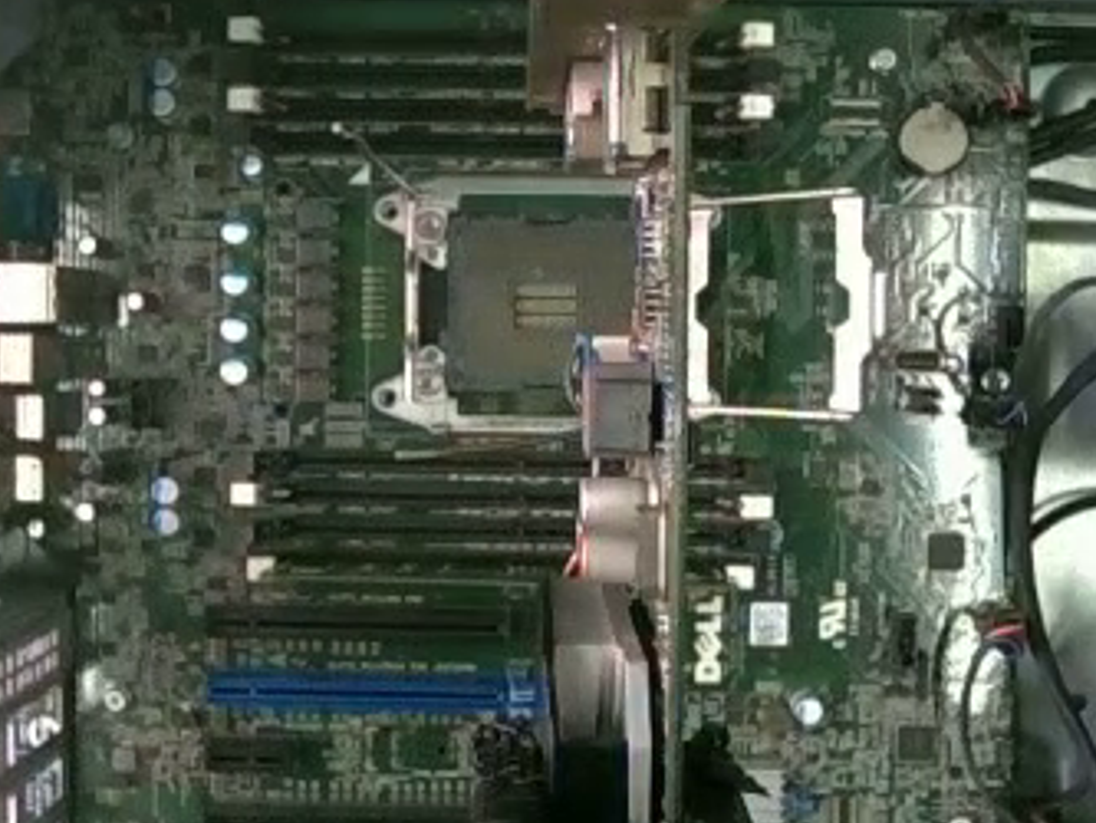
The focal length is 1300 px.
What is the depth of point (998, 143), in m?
0.383
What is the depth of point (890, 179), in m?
0.383
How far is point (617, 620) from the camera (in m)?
0.146
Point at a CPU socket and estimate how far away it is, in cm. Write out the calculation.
Pixel: (518, 258)
Opposite edges: (502, 432), (506, 179)
Size in the image = sqrt((506 - 502)**2 + (432 - 179)**2) = 253 px
True size ~ 7.5 cm
Distance from the camera = focal length * true size / size in the image = 1300 * 7.5 / 253 = 38.5 cm
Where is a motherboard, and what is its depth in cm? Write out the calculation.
Pixel: (291, 403)
Opposite edges: (8, 455), (995, 455)
Size in the image = 995 - 8 = 987 px
True size ~ 29.1 cm
Distance from the camera = focal length * true size / size in the image = 1300 * 29.1 / 987 = 38.3 cm
